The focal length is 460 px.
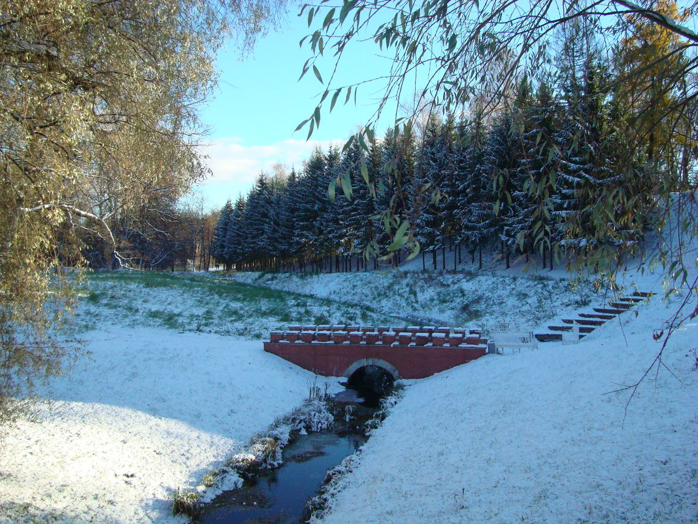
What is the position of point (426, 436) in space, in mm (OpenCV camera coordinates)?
(1607, 3621, 9492)

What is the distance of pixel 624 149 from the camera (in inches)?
183

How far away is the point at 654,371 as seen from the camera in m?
8.84

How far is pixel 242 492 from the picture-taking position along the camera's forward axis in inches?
352

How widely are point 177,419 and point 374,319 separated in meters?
14.0

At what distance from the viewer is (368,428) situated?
12.0 metres

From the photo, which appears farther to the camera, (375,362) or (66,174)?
(375,362)

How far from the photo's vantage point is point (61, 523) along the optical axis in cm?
704

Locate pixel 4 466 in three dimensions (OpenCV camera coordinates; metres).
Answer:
(-6.23, 3.69, 8.28)

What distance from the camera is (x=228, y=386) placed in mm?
13648

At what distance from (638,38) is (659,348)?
8.23 m

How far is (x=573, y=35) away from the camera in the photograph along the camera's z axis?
15.0 feet

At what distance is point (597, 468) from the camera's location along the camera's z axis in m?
6.04

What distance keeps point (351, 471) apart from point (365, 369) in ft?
35.1

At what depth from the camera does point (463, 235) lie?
29188mm

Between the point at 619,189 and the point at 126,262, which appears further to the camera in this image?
the point at 126,262

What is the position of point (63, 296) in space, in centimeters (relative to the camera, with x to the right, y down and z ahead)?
(-454, 54, 727)

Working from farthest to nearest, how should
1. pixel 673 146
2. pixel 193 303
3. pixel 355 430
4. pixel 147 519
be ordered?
pixel 193 303 > pixel 355 430 > pixel 147 519 > pixel 673 146

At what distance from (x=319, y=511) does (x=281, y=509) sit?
2.99 ft

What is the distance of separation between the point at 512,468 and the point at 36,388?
11.9 metres

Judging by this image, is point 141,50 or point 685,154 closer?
point 685,154

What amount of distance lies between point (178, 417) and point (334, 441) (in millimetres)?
3971

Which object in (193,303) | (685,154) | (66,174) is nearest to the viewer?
(685,154)
